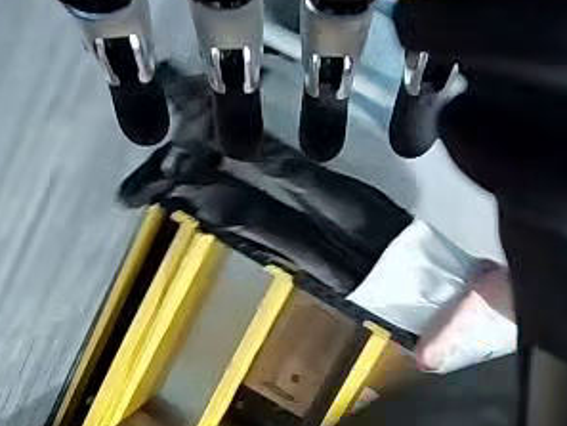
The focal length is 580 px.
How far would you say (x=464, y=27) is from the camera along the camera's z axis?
0.066 metres

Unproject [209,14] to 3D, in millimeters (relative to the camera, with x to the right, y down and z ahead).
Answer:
(-16, -44, 139)

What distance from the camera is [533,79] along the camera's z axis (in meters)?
0.063

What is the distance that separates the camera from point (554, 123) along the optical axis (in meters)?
0.064

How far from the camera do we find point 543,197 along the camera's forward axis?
6.7 cm

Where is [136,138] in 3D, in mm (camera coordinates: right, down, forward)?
(-42, -21, 173)

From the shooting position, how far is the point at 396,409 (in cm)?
17.0

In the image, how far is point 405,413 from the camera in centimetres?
16.9

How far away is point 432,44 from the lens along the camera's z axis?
0.238ft

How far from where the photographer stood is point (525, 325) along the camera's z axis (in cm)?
8.0

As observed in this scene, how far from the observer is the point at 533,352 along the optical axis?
0.266ft
